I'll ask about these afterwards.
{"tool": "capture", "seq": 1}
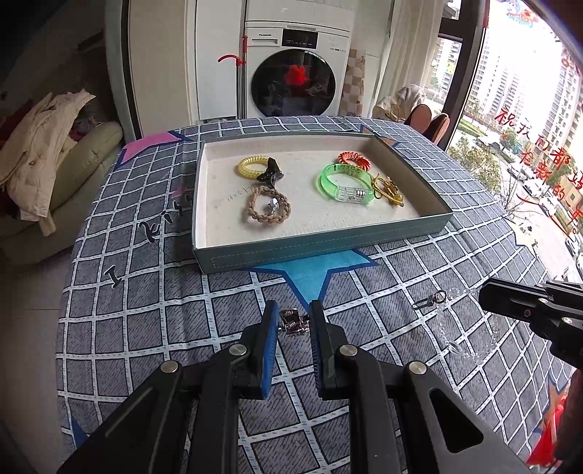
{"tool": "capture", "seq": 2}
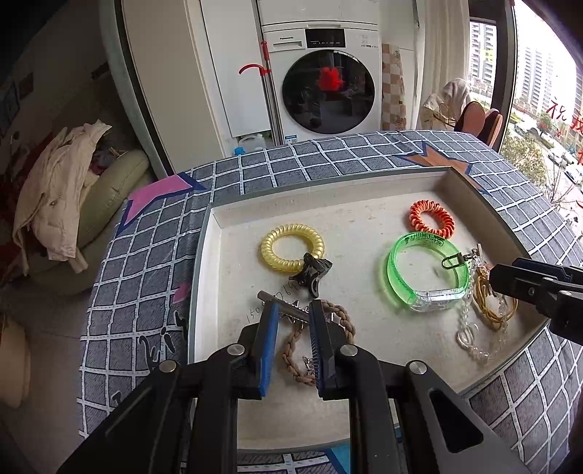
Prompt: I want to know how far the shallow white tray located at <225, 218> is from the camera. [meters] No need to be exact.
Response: 0.23

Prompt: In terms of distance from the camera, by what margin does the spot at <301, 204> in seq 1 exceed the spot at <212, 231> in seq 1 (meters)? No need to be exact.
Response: 0.03

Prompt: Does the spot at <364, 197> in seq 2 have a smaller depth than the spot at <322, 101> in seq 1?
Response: yes

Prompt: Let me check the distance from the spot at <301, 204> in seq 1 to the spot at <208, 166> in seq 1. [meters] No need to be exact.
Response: 0.16

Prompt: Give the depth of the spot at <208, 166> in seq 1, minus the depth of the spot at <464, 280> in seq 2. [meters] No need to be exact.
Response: 0.15

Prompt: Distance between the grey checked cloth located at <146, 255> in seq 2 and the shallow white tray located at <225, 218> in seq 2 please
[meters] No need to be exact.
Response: 0.12

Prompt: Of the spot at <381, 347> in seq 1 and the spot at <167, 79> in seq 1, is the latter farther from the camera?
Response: yes

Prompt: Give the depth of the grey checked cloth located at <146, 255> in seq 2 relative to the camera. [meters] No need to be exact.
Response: 0.23

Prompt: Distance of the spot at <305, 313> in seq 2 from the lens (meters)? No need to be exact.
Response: 0.15

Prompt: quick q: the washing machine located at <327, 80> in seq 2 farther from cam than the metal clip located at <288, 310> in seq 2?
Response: yes

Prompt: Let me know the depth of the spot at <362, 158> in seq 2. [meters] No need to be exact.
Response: 0.30

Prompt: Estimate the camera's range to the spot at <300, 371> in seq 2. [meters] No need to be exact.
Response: 0.13

